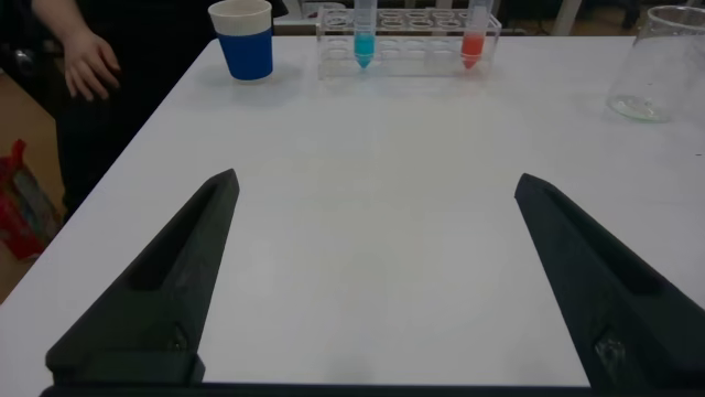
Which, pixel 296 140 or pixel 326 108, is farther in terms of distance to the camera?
pixel 326 108

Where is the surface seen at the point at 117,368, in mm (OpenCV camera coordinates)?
(-43, 32, 66)

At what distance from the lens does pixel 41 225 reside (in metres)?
1.107

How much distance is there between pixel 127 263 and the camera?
274mm

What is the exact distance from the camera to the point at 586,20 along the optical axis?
9.341ft

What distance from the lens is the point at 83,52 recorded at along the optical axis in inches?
29.29

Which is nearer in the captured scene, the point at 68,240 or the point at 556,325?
the point at 556,325

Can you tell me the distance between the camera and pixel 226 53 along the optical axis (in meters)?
0.459

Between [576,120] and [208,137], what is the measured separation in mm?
426

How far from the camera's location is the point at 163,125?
0.412 m

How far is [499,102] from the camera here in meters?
0.451

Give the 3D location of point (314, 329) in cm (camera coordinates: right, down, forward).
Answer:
(-2.1, 8.7, 23.4)

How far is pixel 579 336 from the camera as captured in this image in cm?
9.2

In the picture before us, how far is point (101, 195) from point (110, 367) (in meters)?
0.320

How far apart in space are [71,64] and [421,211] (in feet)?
2.726

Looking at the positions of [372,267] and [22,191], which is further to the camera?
[22,191]

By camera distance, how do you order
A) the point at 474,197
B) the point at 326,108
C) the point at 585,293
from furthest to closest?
the point at 326,108 > the point at 474,197 > the point at 585,293

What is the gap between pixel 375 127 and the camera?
0.408 m

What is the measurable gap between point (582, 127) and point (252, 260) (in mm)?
391

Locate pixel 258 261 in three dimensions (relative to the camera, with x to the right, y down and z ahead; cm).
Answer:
(-6.7, 4.9, 27.3)

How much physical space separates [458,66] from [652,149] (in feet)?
0.823

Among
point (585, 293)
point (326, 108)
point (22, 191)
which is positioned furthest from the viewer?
point (22, 191)

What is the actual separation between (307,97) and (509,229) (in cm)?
29.1
